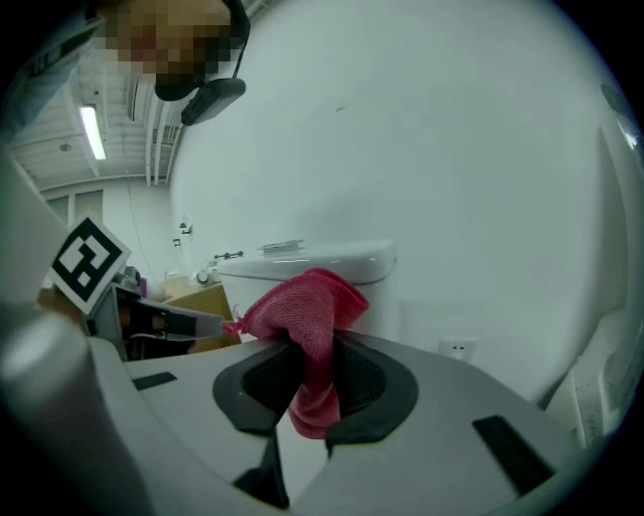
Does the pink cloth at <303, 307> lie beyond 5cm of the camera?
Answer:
yes
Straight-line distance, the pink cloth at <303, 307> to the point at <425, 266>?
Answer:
27.5cm
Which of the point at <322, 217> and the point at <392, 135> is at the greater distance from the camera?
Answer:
the point at <322, 217>
